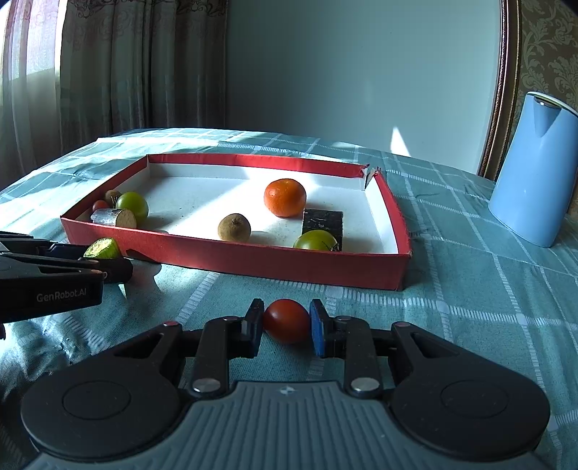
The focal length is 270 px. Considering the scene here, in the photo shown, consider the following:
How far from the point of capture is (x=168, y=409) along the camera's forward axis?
0.149 feet

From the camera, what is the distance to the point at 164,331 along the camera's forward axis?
3.15 inches

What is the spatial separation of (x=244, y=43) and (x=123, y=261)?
4.366 feet

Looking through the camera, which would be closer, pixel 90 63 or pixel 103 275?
pixel 103 275

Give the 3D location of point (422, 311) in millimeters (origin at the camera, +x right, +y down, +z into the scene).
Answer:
(103, 53, 180)

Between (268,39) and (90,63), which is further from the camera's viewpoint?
(268,39)

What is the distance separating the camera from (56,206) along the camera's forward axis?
11.01 inches

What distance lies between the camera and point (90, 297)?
116 mm

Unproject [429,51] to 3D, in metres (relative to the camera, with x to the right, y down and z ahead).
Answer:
(0.541, -0.712, 0.722)

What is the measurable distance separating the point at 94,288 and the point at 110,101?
3.353 ft

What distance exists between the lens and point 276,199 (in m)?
0.268

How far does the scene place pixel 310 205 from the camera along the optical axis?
1.004 ft

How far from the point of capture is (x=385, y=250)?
241mm

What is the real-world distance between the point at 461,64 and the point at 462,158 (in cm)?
37.2

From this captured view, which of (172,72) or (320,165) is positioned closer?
(320,165)

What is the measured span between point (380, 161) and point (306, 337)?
0.466 metres

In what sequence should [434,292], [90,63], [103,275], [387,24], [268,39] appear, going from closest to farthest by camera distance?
1. [103,275]
2. [434,292]
3. [90,63]
4. [387,24]
5. [268,39]

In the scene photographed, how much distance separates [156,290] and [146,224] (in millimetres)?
100

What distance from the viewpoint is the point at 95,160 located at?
43.9 centimetres

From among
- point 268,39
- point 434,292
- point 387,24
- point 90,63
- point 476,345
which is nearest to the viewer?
point 476,345

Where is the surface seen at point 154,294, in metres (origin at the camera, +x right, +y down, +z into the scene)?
(-0.097, 0.040, 0.182)

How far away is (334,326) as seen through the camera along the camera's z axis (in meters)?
0.101

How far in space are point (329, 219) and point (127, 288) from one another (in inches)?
6.83
